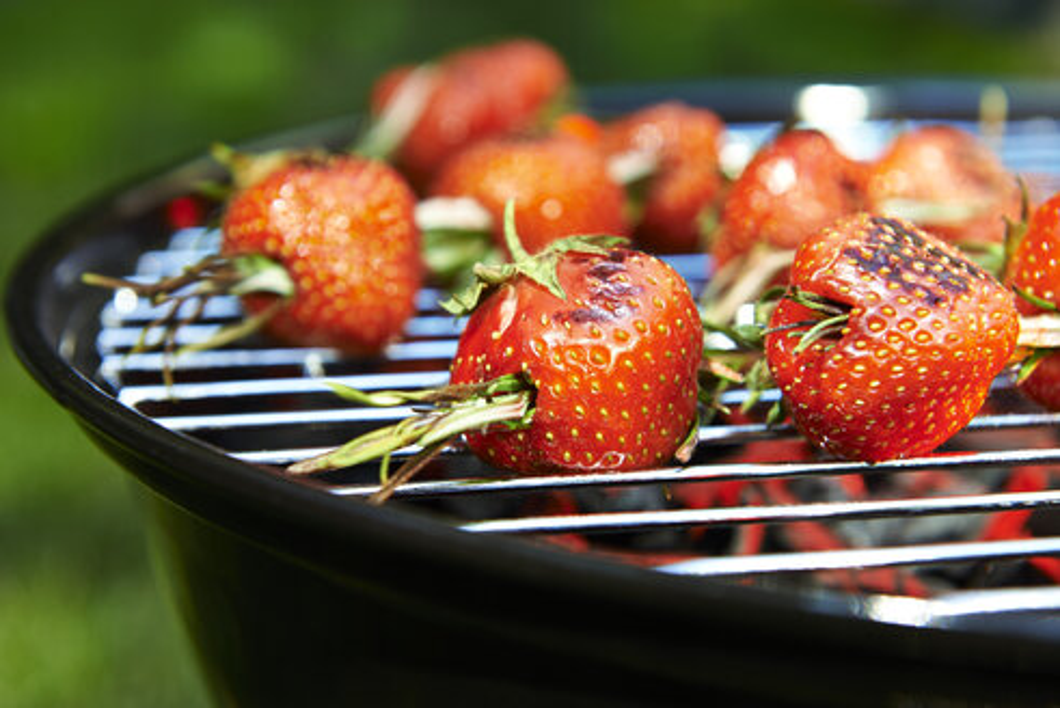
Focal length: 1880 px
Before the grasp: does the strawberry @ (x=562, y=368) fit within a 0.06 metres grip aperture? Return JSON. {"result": true}
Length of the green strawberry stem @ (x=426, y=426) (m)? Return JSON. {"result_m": 0.037}
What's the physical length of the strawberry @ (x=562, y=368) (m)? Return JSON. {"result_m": 0.063}
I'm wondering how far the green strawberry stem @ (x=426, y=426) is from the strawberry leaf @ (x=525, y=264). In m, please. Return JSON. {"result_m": 0.030}
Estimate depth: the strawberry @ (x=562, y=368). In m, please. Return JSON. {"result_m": 0.273}
